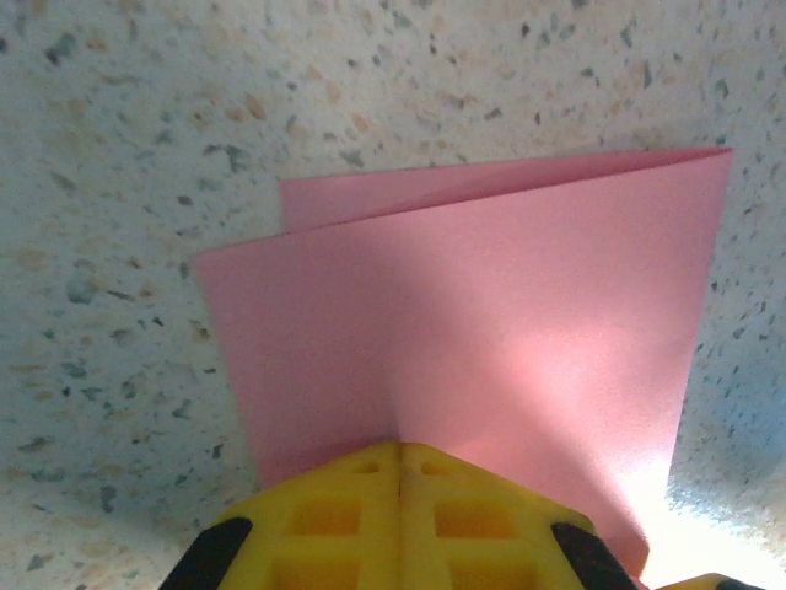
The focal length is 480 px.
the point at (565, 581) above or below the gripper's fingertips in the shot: Below
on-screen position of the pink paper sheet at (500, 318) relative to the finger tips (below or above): Above
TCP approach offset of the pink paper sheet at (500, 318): 1.3 centimeters
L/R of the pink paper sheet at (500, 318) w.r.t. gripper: Right
